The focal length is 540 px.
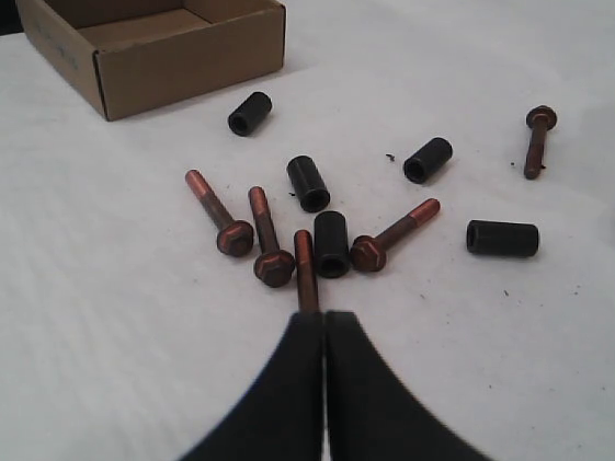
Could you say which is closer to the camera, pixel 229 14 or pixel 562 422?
pixel 562 422

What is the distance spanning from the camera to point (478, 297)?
269mm

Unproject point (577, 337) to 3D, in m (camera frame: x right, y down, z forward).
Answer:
(0.125, 0.050, 0.255)

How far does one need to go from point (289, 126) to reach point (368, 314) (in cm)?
16.8

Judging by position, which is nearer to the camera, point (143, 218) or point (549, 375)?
point (549, 375)

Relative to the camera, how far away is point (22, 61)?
0.410 m

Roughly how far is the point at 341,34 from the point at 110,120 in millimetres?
241

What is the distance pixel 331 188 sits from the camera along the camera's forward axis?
1.068 feet

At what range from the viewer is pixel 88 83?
0.351 meters

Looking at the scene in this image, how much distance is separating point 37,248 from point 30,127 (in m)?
0.115

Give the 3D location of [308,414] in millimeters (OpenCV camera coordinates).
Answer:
(0, 26, 79)

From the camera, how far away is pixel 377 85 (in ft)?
1.407

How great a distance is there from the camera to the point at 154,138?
0.349 m

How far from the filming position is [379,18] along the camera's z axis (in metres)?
0.533

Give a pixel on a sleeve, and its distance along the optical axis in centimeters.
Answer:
(331, 243), 26.6 centimeters

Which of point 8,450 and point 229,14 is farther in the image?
point 229,14

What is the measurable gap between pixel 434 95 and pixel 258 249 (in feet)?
0.732

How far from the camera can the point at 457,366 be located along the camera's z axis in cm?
23.8
